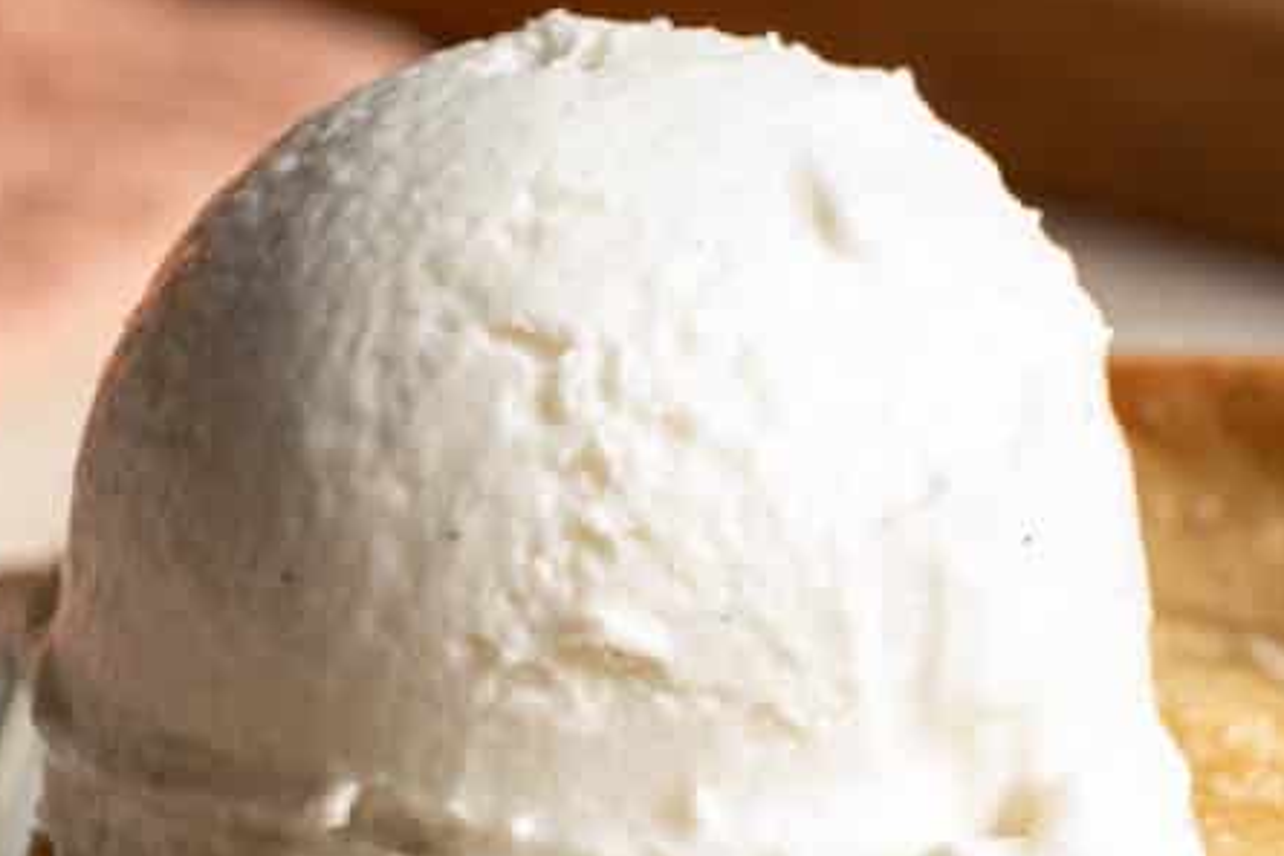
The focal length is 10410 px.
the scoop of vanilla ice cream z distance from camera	19.6 inches
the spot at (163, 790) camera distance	19.9 inches
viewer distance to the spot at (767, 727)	19.6 inches
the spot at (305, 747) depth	19.7 inches
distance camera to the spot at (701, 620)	19.6 inches
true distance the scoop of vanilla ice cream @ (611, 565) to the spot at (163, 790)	1.0 inches
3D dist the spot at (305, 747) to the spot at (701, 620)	0.8 inches
